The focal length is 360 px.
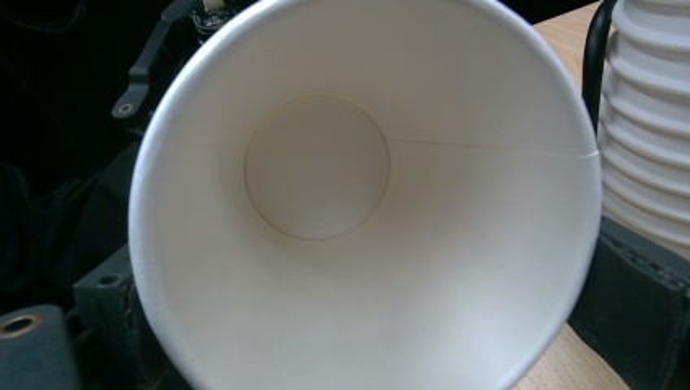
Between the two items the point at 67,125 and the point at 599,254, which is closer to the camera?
the point at 599,254

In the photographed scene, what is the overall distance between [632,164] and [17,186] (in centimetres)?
57.0

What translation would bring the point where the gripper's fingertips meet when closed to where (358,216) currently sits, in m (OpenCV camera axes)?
(-0.004, 0.001, 0.011)

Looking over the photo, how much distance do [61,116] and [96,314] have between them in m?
1.31

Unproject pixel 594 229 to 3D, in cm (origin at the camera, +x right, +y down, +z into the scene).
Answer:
(4.8, 0.7, 6.7)

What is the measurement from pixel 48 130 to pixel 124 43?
1.139ft

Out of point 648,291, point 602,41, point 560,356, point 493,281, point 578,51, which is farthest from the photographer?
point 578,51

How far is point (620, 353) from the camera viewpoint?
2.71 inches

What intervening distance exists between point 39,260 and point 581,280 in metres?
0.54

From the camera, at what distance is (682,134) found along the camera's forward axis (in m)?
0.11

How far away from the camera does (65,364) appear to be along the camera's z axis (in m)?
0.05

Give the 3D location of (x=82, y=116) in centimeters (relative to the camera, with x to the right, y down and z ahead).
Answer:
(-80.2, -24.0, 107.3)

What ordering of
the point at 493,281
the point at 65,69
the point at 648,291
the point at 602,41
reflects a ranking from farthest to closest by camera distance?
1. the point at 65,69
2. the point at 602,41
3. the point at 493,281
4. the point at 648,291

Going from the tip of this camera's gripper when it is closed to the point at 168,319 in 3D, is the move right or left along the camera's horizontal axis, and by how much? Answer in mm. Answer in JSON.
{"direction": "left", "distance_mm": 36}

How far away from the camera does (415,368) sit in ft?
0.25

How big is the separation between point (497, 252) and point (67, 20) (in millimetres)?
1318

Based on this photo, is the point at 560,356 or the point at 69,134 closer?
the point at 560,356

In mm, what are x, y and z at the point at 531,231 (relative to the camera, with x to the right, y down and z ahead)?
(41, 8, 76)

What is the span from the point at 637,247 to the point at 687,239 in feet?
0.33

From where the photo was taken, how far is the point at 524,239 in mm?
78

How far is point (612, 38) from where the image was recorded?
13.1 centimetres

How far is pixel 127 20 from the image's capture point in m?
0.98

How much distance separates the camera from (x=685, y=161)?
117 millimetres

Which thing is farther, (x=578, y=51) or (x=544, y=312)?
(x=578, y=51)

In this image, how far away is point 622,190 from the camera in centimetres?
14.3

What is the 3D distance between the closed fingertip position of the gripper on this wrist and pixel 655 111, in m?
0.10

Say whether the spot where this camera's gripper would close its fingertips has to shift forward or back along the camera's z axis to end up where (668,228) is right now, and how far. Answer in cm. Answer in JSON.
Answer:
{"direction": "forward", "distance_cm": 2.2}
